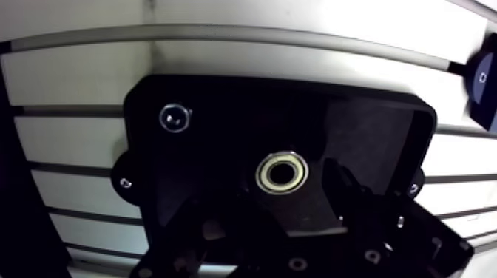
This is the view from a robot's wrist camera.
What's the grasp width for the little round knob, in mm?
18

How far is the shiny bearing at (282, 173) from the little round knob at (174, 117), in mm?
77

